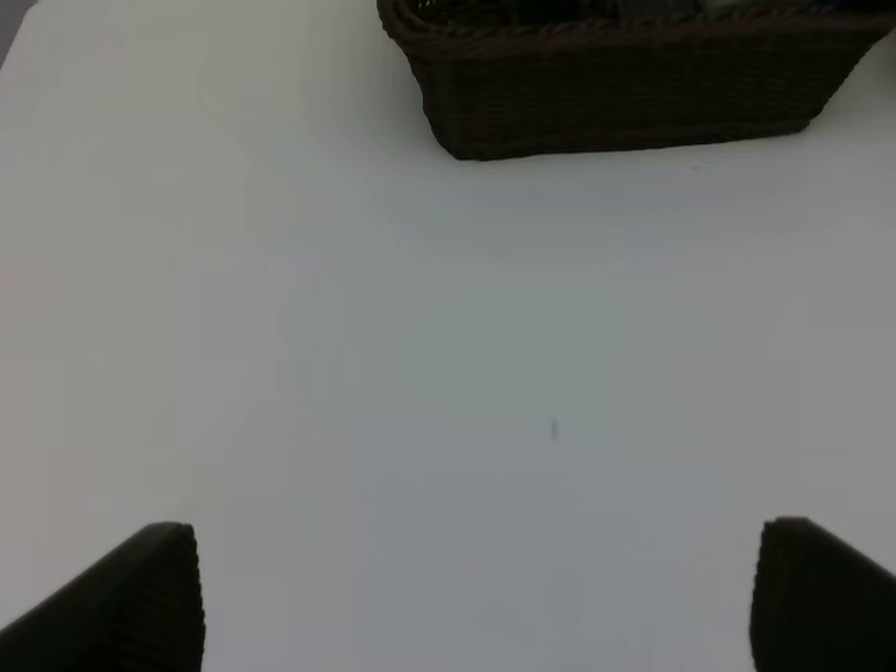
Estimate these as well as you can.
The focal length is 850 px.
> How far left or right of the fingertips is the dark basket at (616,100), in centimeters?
right by 9.0
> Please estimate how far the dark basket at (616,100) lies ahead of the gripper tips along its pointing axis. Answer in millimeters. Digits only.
394
